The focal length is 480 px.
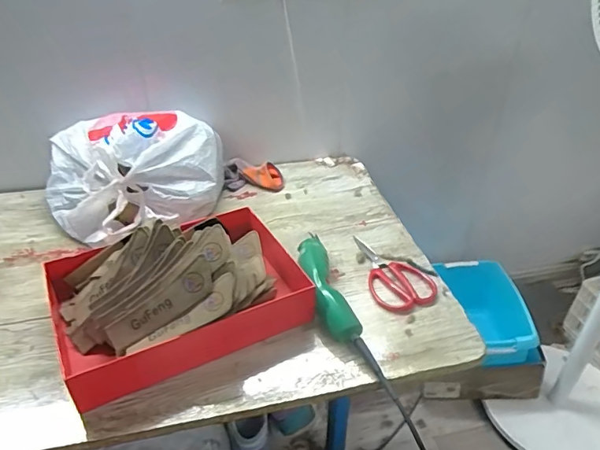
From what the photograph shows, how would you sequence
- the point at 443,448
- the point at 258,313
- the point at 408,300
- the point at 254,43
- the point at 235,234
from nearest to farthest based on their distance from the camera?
the point at 258,313
the point at 408,300
the point at 235,234
the point at 254,43
the point at 443,448

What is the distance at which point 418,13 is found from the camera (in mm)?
1079

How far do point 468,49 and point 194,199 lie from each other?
0.79 meters

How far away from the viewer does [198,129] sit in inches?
36.65

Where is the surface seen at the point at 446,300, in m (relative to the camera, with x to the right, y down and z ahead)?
(0.222, 0.116, 0.734)

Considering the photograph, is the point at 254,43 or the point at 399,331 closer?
the point at 399,331

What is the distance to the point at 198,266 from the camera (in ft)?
2.03

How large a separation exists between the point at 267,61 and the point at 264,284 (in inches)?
24.60

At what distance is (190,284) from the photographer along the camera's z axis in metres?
0.62

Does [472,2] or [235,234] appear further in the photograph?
[472,2]

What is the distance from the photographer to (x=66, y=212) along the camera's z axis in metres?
0.89

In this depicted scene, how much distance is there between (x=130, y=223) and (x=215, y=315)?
339mm

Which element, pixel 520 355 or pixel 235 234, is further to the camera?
pixel 520 355

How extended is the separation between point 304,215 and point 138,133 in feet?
1.11

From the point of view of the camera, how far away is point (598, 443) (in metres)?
1.09

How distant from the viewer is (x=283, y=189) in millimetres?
1025

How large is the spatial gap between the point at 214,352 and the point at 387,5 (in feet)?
2.64

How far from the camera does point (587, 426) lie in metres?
1.13

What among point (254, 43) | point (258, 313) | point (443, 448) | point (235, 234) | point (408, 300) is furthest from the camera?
point (443, 448)

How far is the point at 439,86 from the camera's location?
4.169ft

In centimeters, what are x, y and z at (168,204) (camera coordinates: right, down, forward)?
(-23.7, -3.7, 86.6)

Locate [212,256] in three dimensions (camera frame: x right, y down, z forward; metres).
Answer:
(-0.115, 0.042, 0.633)

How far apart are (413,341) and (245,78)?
0.78 meters
